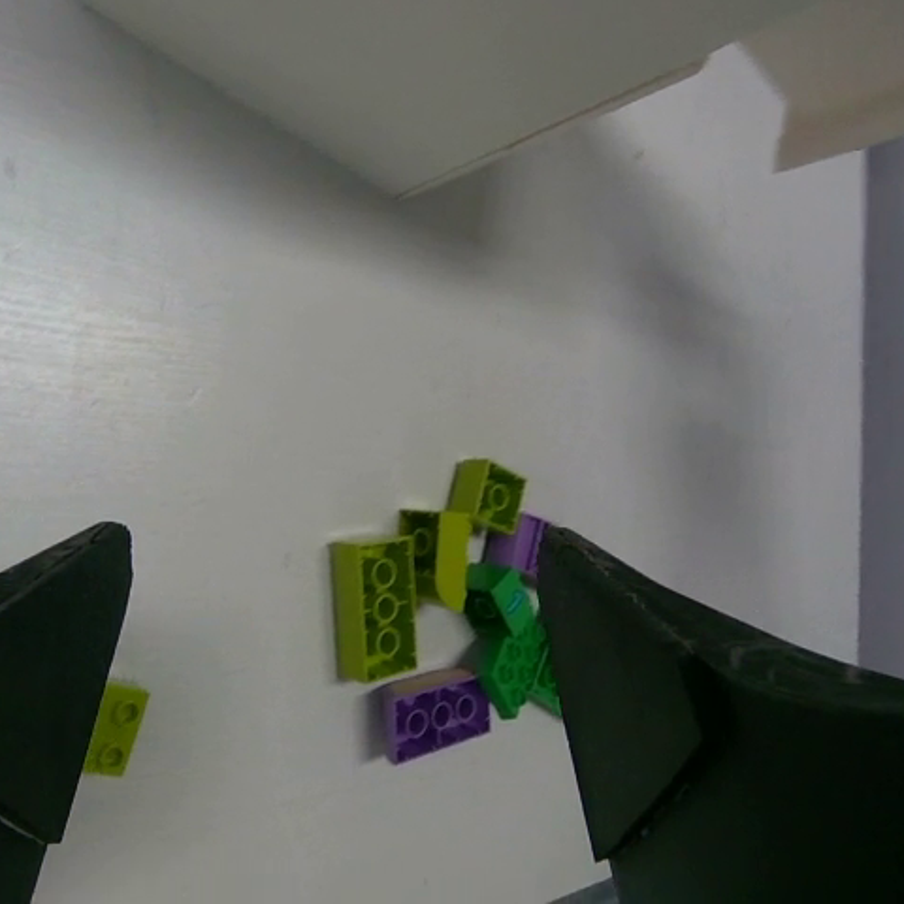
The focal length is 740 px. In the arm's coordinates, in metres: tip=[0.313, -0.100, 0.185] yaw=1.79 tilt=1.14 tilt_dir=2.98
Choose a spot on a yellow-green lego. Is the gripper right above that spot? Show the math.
Yellow-green lego: at (373, 573)
Where the gripper would land: (69, 543)
Error right in the picture ≈ 0.129 m
Error up in the picture ≈ -0.012 m
Picture right, in the arm's axes = (cos(yaw), sin(yaw)) = (cos(1.79), sin(1.79)) = (-0.217, 0.976)
Picture up, in the arm's axes = (-sin(yaw), cos(yaw)) = (-0.976, -0.217)
Move = error right × picture right + error up × picture up = 0.129 × (-0.217, 0.976) + (-0.012) × (-0.976, -0.217) = (-0.016, 0.129) m
New position = tip + move = (0.313, -0.100) + (-0.016, 0.129) = (0.297, 0.029) m
Distance to move = √((-0.016)² + 0.129²) = 0.130 m
Lined up (within 0.02 m)? 0.130 ≥ 0.02, so no
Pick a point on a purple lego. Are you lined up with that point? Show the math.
Purple lego: at (435, 710)
Where the gripper would land: (69, 543)
Error right in the picture ≈ 0.172 m
Error up in the picture ≈ -0.080 m
Picture right, in the arm's axes = (cos(yaw), sin(yaw)) = (cos(1.79), sin(1.79)) = (-0.217, 0.976)
Picture up, in the arm's axes = (-sin(yaw), cos(yaw)) = (-0.976, -0.217)
Move = error right × picture right + error up × picture up = 0.172 × (-0.217, 0.976) + (-0.080) × (-0.976, -0.217) = (0.041, 0.185) m
New position = tip + move = (0.313, -0.100) + (0.041, 0.185) = (0.354, 0.085) m
Distance to move = √(0.041² + 0.185²) = 0.189 m
Lined up (within 0.02 m)? 0.189 ≥ 0.02, so no
